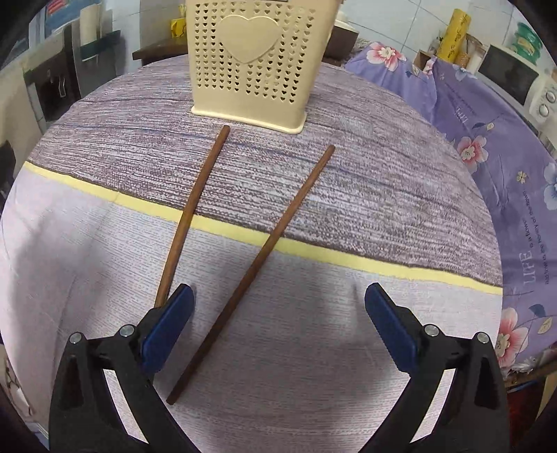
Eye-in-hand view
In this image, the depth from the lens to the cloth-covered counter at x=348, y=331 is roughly 11 cm.
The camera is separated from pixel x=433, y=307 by 13 cm.
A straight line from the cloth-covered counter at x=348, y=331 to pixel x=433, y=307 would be 8 cm long.
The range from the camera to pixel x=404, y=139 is 26 cm.
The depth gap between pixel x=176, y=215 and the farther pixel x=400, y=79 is 37 cm.
